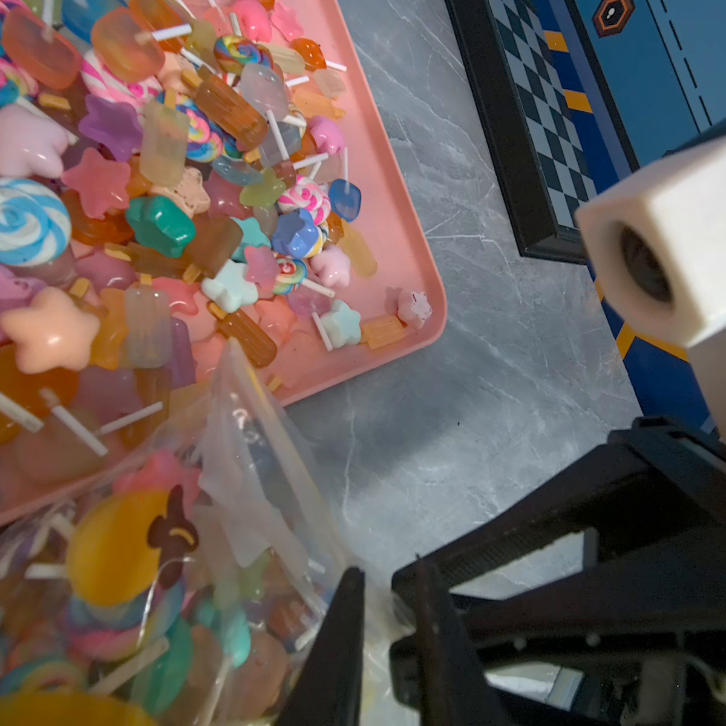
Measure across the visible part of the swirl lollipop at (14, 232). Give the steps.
Real size: about 2.7 cm
Opposite edges: (13, 266), (18, 178)
Apparent size = sqrt((18 - 13)^2 + (266 - 178)^2) = 88 px
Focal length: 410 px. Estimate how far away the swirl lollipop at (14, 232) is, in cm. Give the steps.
Depth = focal length * real size / apparent size = 410 * 2.7 / 88 = 12.6 cm
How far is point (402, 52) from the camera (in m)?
0.347
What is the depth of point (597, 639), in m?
0.086
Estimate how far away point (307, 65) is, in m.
0.251
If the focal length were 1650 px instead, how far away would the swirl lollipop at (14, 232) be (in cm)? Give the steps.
Depth = focal length * real size / apparent size = 1650 * 2.7 / 88 = 50.6 cm
